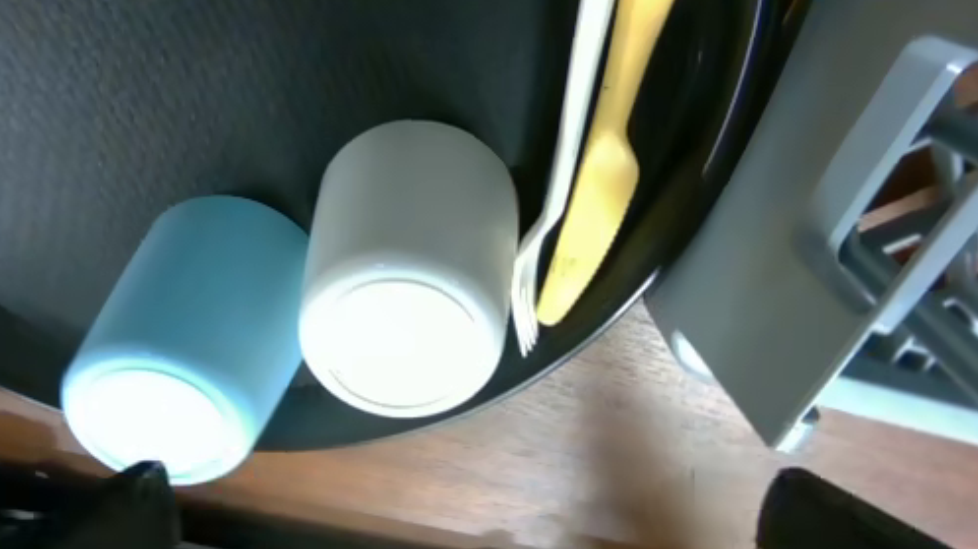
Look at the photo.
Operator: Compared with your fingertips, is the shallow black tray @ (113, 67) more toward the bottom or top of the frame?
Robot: The shallow black tray @ (113, 67) is closer to the top edge than the fingertips.
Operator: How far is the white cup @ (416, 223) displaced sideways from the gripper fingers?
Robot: Something like 1.5 centimeters left.
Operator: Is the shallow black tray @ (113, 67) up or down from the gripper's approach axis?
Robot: The gripper should go up.
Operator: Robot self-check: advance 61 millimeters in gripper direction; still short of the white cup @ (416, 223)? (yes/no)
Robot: yes
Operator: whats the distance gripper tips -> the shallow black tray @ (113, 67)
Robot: Roughly 20.3 centimeters.
